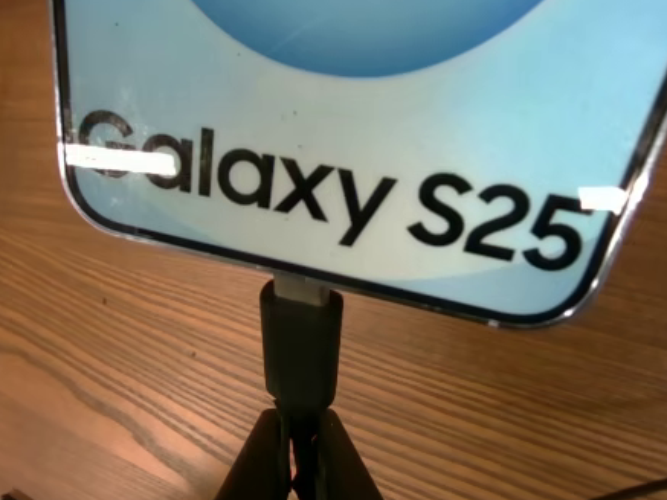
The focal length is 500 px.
**Question:** depth of point [211, 404]
Say it as you would aloud.
**Answer:** thirty-seven centimetres

**Question:** Point [74, 429] is how far from the camera? Say it as you would aloud.
**Answer:** forty-two centimetres

**Question:** Need to know if point [412, 483] is further from the camera than point [127, 459]. Return a boolean.
**Answer:** false

**Question:** Tell which is farther away: point [451, 438] or point [23, 11].
**Answer:** point [23, 11]

**Question:** How far off is point [211, 450] from whoever took this picture? Say it as you would aloud.
**Answer:** thirty-six centimetres

